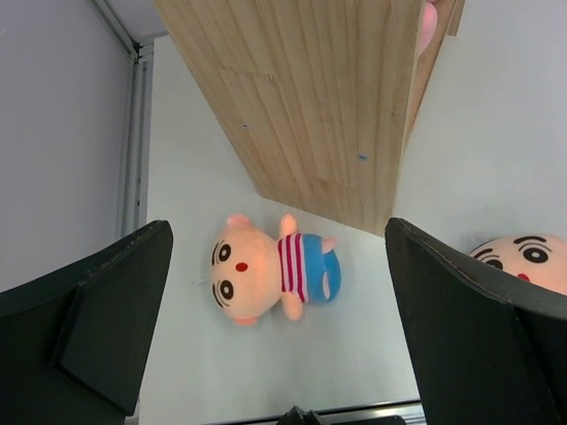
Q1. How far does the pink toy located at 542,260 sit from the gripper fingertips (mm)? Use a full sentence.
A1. Measured from the fingertips, the pink toy located at 542,260 is 391 millimeters away.

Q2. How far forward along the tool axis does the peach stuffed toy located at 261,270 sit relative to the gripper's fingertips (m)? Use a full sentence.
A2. The remaining forward travel before the fingers are even with the peach stuffed toy located at 261,270 is 0.143 meters.

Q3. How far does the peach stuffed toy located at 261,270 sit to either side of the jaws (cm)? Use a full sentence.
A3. The left-right offset of the peach stuffed toy located at 261,270 with respect to the end effector is 1.8 centimeters left.

